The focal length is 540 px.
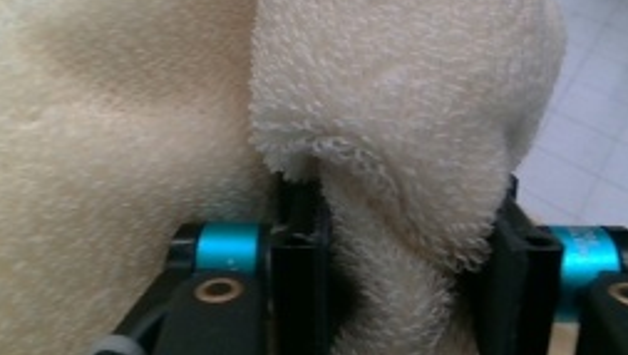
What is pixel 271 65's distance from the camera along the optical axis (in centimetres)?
9.2

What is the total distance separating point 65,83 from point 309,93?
0.06 m

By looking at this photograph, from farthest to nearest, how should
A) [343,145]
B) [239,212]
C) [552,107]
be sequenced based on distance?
[552,107] > [239,212] > [343,145]

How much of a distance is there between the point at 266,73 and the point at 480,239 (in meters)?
0.04

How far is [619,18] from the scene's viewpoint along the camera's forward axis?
8.97 inches

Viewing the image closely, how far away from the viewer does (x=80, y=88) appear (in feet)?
0.40

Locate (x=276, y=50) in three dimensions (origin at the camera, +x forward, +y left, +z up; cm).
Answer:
(9.3, 0.6, 2.2)

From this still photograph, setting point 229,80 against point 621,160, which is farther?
point 621,160

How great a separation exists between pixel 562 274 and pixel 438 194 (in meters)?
0.02

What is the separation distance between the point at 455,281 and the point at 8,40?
0.364 ft

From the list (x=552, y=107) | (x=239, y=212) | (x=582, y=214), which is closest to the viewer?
(x=239, y=212)

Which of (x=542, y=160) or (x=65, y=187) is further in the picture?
(x=542, y=160)

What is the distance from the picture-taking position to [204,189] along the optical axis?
10.5 centimetres

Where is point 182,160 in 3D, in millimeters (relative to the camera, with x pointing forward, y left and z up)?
(106, 25, 3)

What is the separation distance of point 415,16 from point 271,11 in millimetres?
25

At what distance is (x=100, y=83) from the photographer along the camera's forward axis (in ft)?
0.40

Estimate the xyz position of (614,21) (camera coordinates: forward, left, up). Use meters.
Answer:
(0.227, -0.131, 0.068)

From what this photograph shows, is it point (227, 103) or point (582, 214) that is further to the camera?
point (582, 214)

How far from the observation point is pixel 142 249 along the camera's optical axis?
104 mm

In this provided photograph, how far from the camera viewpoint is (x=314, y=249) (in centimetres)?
7.6

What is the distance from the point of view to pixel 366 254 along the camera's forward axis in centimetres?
8.8

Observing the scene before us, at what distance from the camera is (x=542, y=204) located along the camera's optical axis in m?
0.18

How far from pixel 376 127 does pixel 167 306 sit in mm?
41
